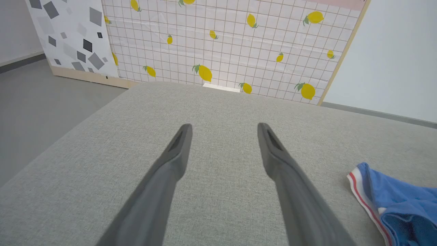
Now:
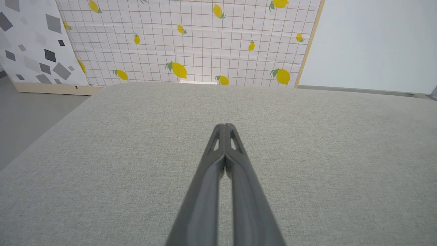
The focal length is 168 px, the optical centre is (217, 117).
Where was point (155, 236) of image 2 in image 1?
[189, 238]
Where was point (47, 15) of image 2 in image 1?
[90, 8]
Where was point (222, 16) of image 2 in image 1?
[254, 26]
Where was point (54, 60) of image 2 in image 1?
[90, 50]
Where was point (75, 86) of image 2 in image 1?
[106, 77]
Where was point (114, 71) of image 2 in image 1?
[144, 67]
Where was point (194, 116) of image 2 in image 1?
[226, 124]
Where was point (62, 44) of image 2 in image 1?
[101, 36]
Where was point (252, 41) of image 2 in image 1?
[281, 52]
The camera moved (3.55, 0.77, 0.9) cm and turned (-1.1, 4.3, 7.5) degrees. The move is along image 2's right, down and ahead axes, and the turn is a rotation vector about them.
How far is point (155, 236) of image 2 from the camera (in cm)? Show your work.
Match in image 1: (189, 238)
Lens distortion: small
With the camera's turn undone = (189, 238) rotated by (1.1, -4.3, -7.5) degrees = (192, 238)
Parallax in x = 192 − 155 = 37 px
Pixels from centre = 192 − 217 = -25 px
Depth = (focal length × move right − pixels from centre × move ahead) ÷ parallax = (168 × 3.55 − (-25) × 0.9) ÷ 37 = (596.4 − (-22.5)) ÷ 37 = 618.9 ÷ 37 = 16.7 cm
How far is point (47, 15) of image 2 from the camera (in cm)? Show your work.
Match in image 1: (90, 8)
Lens distortion: too large to triangulate
Depth ≈ 71.2 cm
